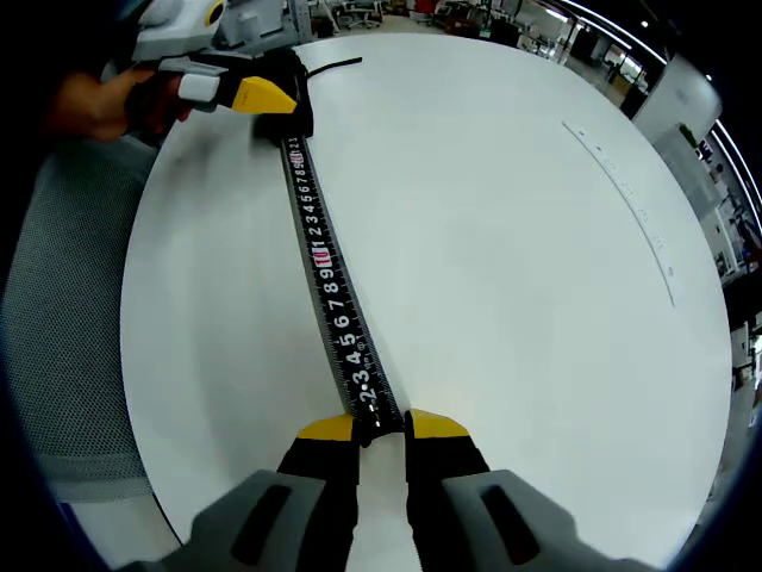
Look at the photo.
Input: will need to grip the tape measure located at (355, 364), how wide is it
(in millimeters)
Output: 22 millimeters
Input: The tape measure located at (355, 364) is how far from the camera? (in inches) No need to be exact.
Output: 5 inches
